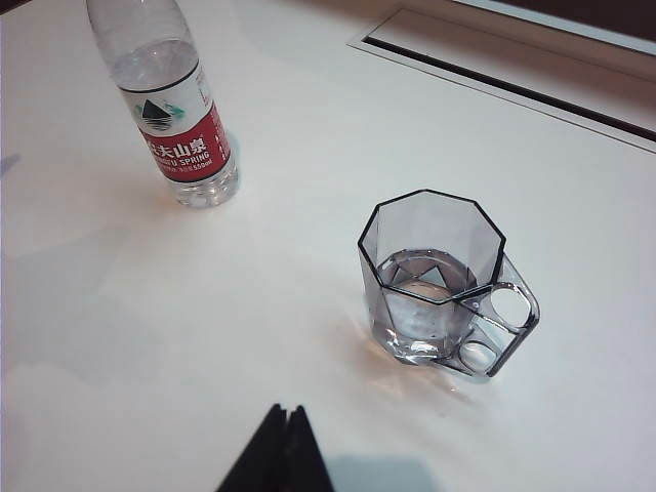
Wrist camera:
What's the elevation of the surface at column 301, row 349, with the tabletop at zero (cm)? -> Measured up from the tabletop, the surface at column 301, row 349 is at 0.0 centimeters.
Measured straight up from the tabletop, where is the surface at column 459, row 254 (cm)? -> Measured up from the tabletop, the surface at column 459, row 254 is at 5.8 centimeters.
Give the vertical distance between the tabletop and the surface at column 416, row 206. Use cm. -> Measured up from the tabletop, the surface at column 416, row 206 is at 9.4 centimeters.
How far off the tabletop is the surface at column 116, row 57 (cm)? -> Relative to the tabletop, the height of the surface at column 116, row 57 is 15.3 centimeters.
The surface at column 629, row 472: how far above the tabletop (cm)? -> The surface at column 629, row 472 is 0.0 centimeters above the tabletop.
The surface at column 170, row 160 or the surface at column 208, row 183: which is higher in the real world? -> The one that's higher is the surface at column 170, row 160.
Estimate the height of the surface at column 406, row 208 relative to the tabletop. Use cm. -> Measured up from the tabletop, the surface at column 406, row 208 is at 9.3 centimeters.
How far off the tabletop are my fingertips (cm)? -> The fingertips are 21.6 centimeters off the tabletop.
